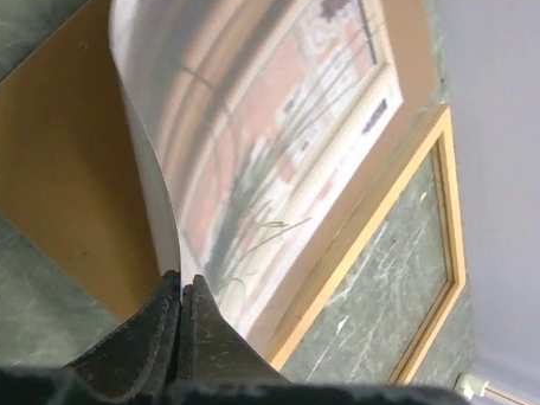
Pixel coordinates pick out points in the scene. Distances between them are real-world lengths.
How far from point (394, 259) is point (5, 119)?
1.633 feet

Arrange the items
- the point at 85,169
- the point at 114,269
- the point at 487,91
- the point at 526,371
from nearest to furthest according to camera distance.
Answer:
the point at 85,169 → the point at 114,269 → the point at 487,91 → the point at 526,371

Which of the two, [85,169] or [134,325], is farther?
[85,169]

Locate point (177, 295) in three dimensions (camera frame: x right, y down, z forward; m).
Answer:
(-0.022, 0.022, 0.119)

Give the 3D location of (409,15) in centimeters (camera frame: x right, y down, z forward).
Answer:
(12.7, -17.2, 49.7)

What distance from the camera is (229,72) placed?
322 millimetres

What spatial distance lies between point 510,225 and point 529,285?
140mm

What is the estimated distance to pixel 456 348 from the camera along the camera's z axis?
3.113ft

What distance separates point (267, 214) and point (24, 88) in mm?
206

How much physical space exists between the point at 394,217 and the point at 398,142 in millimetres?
96

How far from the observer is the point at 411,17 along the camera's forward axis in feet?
1.64

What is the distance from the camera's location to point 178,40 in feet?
0.94

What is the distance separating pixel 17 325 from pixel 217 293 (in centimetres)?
14.6

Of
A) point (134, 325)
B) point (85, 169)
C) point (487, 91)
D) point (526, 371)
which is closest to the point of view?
point (134, 325)

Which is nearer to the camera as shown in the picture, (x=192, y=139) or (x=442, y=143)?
(x=192, y=139)

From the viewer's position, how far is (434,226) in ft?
2.30

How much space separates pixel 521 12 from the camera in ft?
1.70

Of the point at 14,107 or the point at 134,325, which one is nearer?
the point at 134,325

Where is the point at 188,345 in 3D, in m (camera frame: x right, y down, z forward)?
(-0.015, 0.025, 0.089)

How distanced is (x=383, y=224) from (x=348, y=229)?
0.09 metres

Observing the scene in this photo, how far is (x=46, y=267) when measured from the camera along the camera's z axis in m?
0.26

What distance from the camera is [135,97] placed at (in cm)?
27.6

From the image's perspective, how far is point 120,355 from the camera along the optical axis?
0.268 ft
